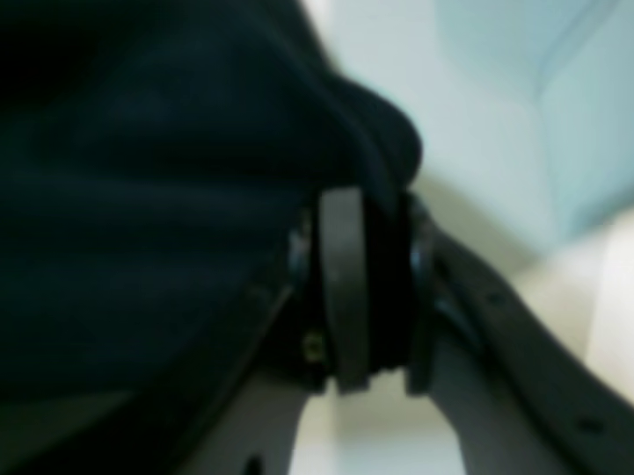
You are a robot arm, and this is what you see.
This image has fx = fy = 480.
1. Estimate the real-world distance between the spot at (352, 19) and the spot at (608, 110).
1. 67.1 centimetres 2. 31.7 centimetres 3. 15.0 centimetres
3
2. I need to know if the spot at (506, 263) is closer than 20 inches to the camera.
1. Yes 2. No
1
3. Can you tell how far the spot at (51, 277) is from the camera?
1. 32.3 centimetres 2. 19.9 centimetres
2
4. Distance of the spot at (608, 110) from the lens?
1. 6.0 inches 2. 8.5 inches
2
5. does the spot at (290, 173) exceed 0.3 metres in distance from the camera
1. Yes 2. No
2
